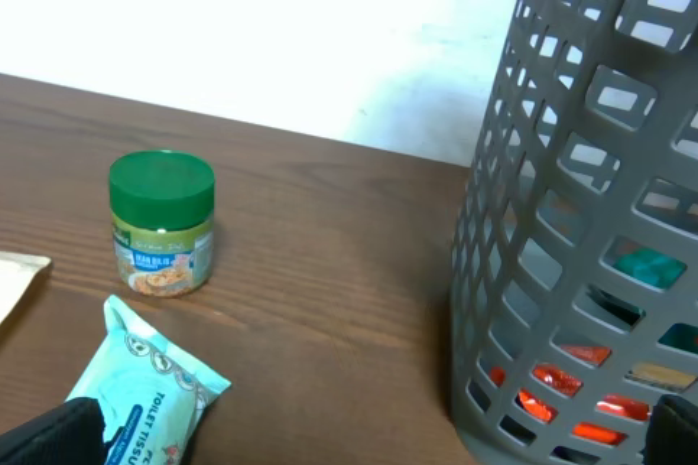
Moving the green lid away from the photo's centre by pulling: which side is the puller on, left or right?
left
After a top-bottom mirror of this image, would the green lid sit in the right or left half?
left
